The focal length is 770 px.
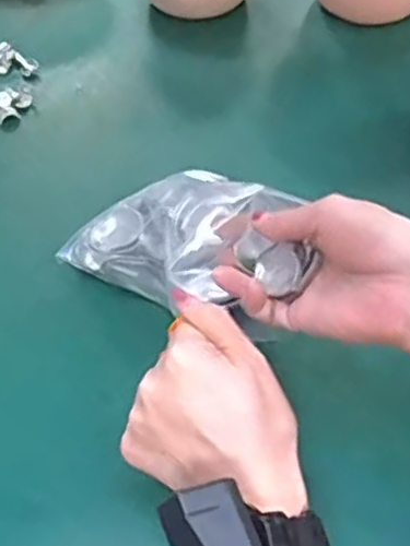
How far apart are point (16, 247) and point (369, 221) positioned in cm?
29.4

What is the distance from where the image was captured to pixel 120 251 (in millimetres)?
511

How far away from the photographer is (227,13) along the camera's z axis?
2.543 feet

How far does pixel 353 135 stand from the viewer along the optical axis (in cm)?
62.5

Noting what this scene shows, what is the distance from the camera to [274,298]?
43.4 cm

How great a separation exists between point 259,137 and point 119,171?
0.396ft

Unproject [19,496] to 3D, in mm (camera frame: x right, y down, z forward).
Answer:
(-110, 132, 449)

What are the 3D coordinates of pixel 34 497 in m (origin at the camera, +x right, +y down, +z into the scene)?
(-0.100, 0.132, 0.447)

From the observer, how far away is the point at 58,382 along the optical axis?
1.634 feet

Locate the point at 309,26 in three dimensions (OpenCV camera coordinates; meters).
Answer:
(0.100, -0.238, 0.746)

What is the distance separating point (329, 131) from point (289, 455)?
33.5 centimetres

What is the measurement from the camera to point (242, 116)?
0.67 metres

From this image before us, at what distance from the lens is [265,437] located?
1.216 feet

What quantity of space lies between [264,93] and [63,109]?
178 mm

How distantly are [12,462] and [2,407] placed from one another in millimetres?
39

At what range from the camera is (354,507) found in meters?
0.43

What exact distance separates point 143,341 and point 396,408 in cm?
16.6

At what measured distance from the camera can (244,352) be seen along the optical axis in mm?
393
